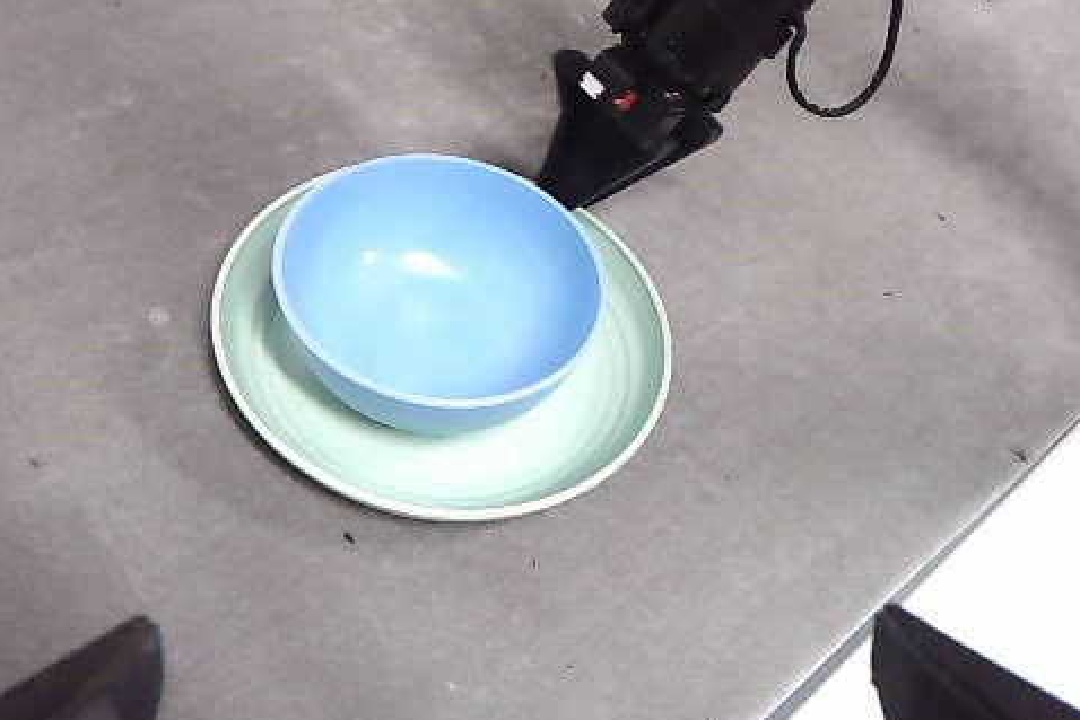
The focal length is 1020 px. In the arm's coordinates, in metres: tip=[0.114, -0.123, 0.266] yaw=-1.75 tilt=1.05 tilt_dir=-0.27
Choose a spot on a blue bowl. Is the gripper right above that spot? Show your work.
Blue bowl: pixel (437, 281)
Going straight down, the gripper lands: below the image
Gap right in the image ~ -0.006 m
Gap up in the image ~ 0.287 m
Image right, in the arm's axes = (cos(yaw), sin(yaw)) = (cos(-1.75), sin(-1.75)) = (-0.178, -0.984)
Image up, in the arm's axes = (-sin(yaw), cos(yaw)) = (0.984, -0.178)
Move = gap right * image right + gap up * image up = -0.006 * (-0.178, -0.984) + 0.287 * (0.984, -0.178) = (0.283, -0.045) m
Goal = tip + move = (0.114, -0.123) + (0.283, -0.045) = (0.397, -0.168) m
Distance to move = sqrt(0.283**2 + (-0.045)**2) = 0.287 m
Lined up (within 0.02 m)? 0.287 >= 0.02, so no
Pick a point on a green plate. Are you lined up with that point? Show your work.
Green plate: pixel (606, 382)
Going straight down, the gripper lands: below the image
Gap right in the image ~ 0.073 m
Gap up in the image ~ 0.240 m
Image right, in the arm's axes = (cos(yaw), sin(yaw)) = (cos(-1.75), sin(-1.75)) = (-0.178, -0.984)
Image up, in the arm's axes = (-sin(yaw), cos(yaw)) = (0.984, -0.178)
Move = gap right * image right + gap up * image up = 0.073 * (-0.178, -0.984) + 0.240 * (0.984, -0.178) = (0.223, -0.115) m
Goal = tip + move = (0.114, -0.123) + (0.223, -0.115) = (0.337, -0.238) m
Distance to move = sqrt(0.223**2 + (-0.115)**2) = 0.251 m
Lined up (within 0.02 m)? 0.251 >= 0.02, so no
